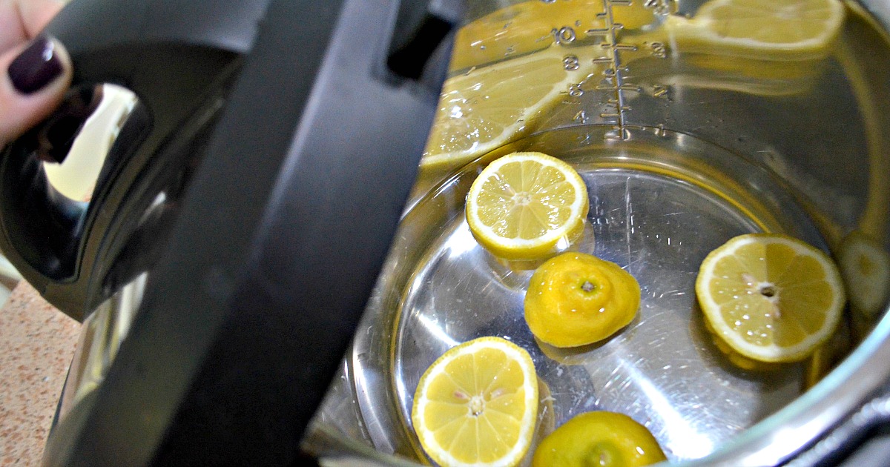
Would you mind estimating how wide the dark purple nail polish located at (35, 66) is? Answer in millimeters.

10

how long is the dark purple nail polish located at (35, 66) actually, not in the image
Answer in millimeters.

14

